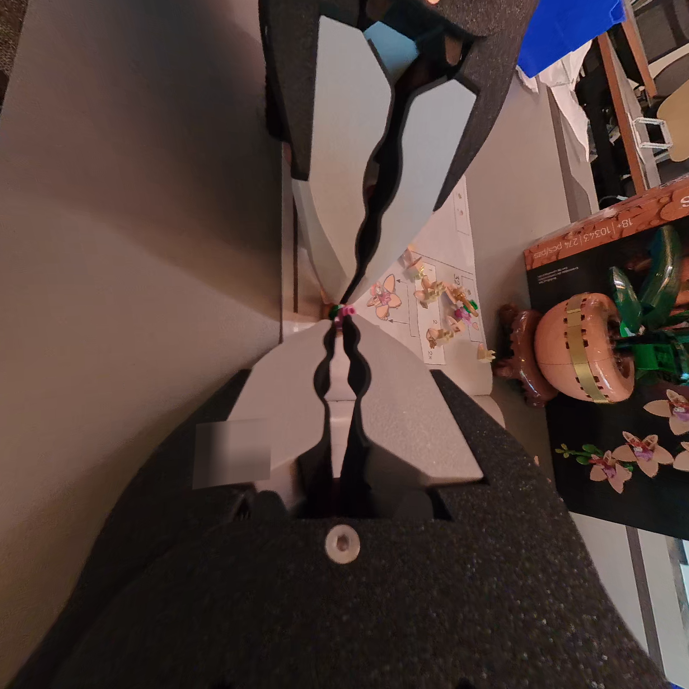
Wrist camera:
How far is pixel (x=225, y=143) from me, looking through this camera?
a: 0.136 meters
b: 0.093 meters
a: 0.136 meters
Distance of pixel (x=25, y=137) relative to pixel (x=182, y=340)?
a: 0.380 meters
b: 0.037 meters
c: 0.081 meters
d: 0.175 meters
c: 0.081 meters
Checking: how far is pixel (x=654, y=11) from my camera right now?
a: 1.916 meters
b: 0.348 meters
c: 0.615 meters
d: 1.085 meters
a: 1.916 meters
